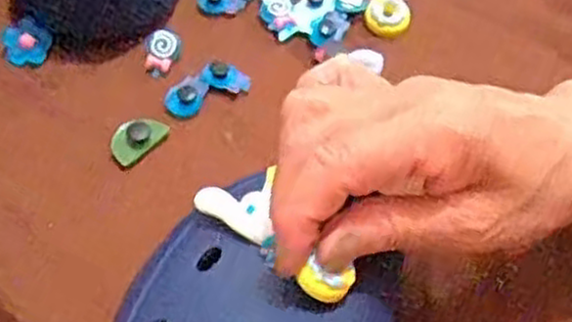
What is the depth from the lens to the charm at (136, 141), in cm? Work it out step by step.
Edge pixels: (114, 162), (162, 122)
Real size across the view ≈ 3.1 cm
Size in the image = √((162 - 114)² + (162 - 122)²) = 62 px
Focal length ≈ 760 px
Distance from the camera = focal length × real size / size in the image = 760 × 3.1 / 62 = 38.0 cm
